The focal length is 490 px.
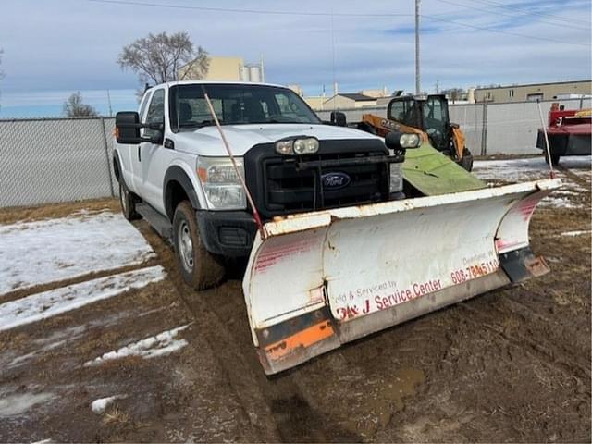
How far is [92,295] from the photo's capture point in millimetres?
5145

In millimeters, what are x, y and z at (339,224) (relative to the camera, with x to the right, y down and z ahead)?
(288, 15, 3268)

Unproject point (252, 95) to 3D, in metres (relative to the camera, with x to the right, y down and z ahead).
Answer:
(-0.50, -1.44, 5.57)

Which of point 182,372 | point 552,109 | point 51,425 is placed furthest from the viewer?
point 552,109

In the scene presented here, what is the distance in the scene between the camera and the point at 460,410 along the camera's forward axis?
2.98 meters

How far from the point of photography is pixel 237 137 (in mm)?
4227

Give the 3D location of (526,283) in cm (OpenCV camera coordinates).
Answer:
(238, 63, 504)

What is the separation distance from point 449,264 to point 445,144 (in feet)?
34.1

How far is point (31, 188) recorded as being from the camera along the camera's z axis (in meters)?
12.2

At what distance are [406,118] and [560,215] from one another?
635 cm

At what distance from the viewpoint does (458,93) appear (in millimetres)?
74875

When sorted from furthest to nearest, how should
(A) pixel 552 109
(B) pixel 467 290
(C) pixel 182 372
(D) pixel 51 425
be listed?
(A) pixel 552 109
(B) pixel 467 290
(C) pixel 182 372
(D) pixel 51 425

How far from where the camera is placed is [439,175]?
7.84 metres

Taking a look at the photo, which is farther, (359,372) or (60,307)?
(60,307)

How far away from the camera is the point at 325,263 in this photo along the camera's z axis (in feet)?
11.4

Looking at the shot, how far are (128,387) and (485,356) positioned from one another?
101 inches

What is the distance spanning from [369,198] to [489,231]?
1205mm

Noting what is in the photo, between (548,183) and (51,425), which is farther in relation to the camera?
(548,183)

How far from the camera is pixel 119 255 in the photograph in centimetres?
657

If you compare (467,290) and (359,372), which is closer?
(359,372)

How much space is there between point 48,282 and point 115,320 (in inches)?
62.8

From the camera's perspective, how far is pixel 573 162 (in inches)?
680

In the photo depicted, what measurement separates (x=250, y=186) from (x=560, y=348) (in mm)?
2666
